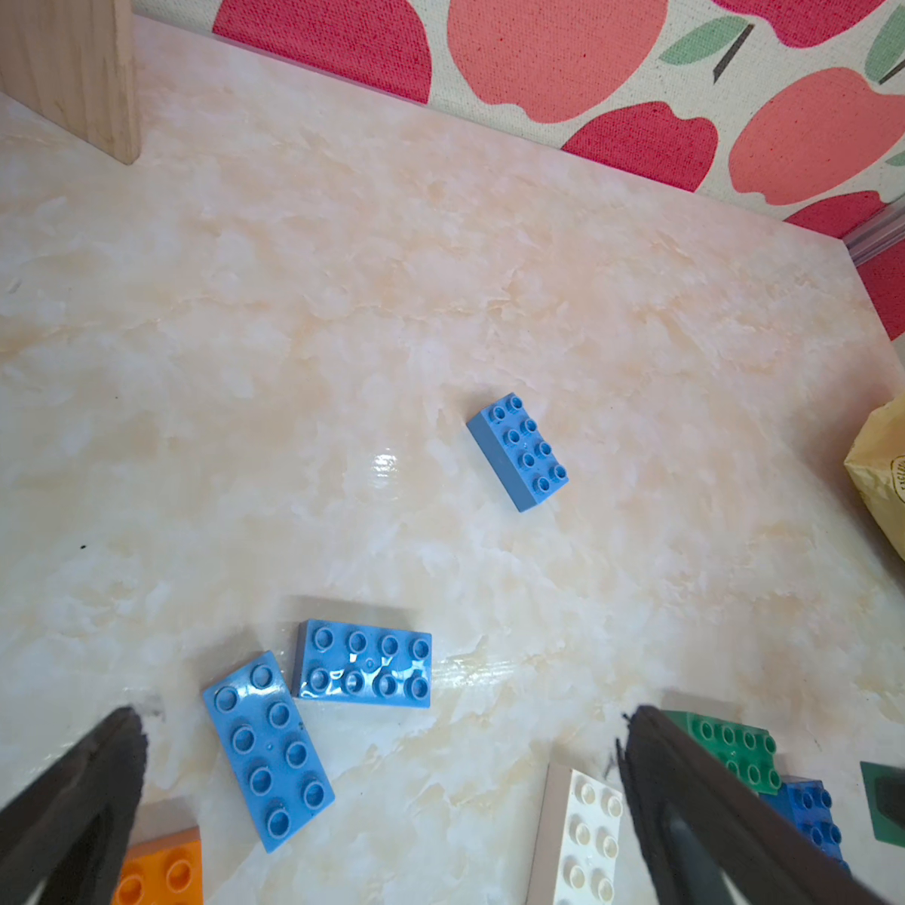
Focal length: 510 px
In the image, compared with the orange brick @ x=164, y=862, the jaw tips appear higher.
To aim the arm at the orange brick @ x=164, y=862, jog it 83 mm left and 126 mm down.
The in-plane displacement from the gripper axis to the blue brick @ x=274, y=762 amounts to 48 mm left and 118 mm down.
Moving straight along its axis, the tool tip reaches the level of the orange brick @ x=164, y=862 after 39 mm.
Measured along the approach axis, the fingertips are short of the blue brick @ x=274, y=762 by 69 mm.
